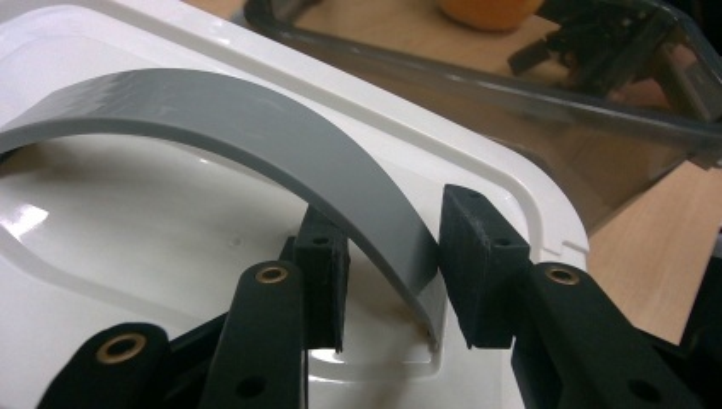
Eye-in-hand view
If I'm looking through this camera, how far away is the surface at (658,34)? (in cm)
25.0
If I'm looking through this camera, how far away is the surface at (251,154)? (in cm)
7.3
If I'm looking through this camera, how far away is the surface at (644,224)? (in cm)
28.5
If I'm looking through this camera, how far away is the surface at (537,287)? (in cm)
6.7
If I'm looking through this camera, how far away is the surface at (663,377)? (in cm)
4.8
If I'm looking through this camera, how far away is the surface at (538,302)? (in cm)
6.5
